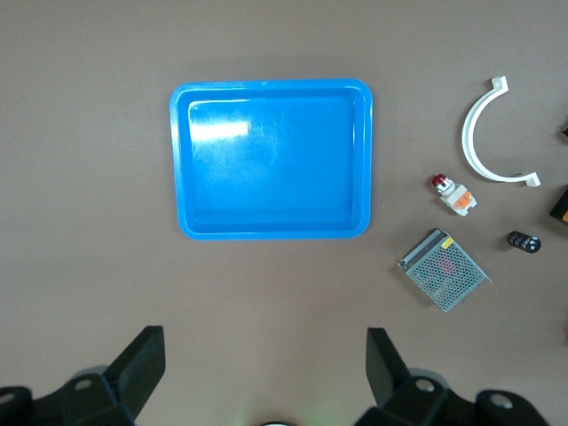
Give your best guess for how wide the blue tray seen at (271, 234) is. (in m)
Around 0.333 m
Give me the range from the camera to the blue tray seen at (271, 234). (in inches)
Around 23.9 in
